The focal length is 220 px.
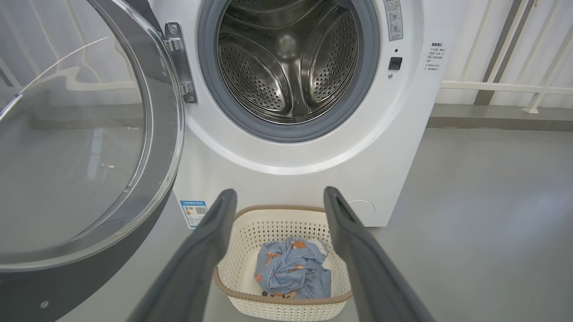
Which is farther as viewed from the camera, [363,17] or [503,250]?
[503,250]

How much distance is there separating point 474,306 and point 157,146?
712mm

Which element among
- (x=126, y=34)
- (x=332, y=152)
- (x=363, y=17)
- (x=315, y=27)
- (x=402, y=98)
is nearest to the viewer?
(x=126, y=34)

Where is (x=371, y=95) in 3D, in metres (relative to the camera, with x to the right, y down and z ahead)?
(0.169, -0.122, 0.440)

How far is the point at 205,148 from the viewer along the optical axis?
474 millimetres

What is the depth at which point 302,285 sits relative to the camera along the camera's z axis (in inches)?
17.37

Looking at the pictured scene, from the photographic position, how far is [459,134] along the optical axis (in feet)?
3.969

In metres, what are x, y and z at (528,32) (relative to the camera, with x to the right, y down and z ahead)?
(1.319, -0.687, 1.117)

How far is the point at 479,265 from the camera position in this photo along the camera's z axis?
1.821 ft

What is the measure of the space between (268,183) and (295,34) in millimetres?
445

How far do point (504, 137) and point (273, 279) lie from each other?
1.468 m

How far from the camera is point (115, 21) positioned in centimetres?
23.7

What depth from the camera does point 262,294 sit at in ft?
1.541

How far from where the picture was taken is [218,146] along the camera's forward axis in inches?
19.07

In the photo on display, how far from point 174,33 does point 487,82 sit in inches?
66.59

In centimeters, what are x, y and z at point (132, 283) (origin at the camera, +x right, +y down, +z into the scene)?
(-36.8, 30.1, 51.5)

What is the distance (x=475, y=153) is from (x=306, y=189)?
981mm

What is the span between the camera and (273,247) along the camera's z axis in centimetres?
51.0

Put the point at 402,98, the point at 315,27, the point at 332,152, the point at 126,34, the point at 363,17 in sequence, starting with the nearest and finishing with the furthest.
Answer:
the point at 126,34
the point at 363,17
the point at 402,98
the point at 332,152
the point at 315,27

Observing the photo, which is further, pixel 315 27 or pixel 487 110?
pixel 487 110

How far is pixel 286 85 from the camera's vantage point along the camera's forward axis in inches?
29.09

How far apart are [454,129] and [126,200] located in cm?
157.0

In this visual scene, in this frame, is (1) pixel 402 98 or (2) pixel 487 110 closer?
(1) pixel 402 98
